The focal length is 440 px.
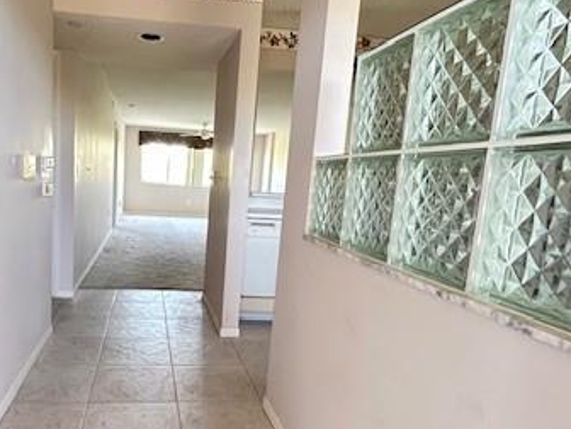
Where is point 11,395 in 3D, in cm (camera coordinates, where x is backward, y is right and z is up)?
(-178, -127, -84)

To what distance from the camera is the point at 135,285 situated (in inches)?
161

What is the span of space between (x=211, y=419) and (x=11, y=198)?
1.35m

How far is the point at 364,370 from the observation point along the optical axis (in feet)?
4.16

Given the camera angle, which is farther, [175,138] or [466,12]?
[175,138]

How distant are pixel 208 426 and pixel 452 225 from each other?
4.68 feet

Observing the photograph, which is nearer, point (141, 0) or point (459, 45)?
point (459, 45)

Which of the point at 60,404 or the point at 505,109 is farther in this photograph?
the point at 60,404

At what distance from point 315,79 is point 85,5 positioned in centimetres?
168

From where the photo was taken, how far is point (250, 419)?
198 centimetres

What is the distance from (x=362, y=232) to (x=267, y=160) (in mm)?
7450

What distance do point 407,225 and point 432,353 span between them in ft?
1.00

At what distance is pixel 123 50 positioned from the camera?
11.0ft

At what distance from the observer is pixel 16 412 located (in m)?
1.71

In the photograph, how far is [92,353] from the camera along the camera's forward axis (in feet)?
7.99

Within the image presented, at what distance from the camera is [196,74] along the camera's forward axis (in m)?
4.97

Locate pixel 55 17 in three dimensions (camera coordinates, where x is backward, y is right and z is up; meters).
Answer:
(-2.62, -1.44, 1.22)

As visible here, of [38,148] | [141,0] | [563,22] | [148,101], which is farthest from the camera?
[148,101]

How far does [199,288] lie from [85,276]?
3.92 feet

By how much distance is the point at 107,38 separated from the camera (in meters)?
3.04

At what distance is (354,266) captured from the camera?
1.37 metres

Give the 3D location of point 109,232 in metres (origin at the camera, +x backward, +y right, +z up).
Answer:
(-6.92, -2.94, -0.29)

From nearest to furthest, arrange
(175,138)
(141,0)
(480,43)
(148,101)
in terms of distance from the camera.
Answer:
(480,43)
(141,0)
(148,101)
(175,138)
